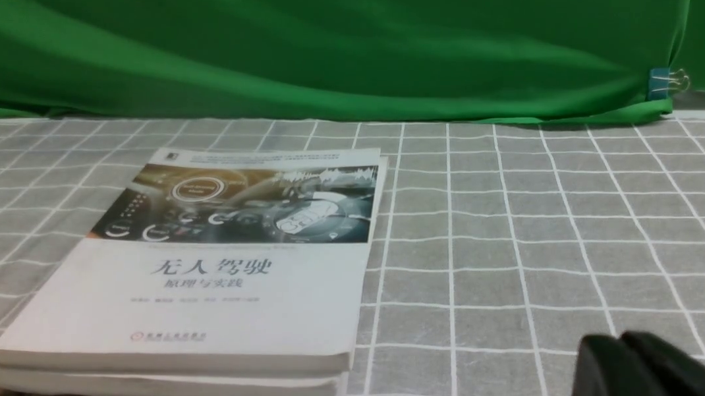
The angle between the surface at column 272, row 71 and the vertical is 3°.
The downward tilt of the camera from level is 29°.
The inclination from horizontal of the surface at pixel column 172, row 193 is 5°.
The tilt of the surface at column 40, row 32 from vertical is 26°.
